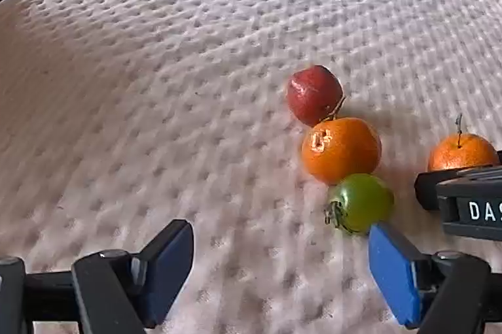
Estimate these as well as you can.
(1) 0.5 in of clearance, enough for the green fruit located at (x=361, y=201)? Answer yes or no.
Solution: no
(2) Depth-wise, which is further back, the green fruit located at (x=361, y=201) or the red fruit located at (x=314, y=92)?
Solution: the red fruit
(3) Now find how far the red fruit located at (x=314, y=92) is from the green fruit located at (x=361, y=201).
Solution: 3.3 in
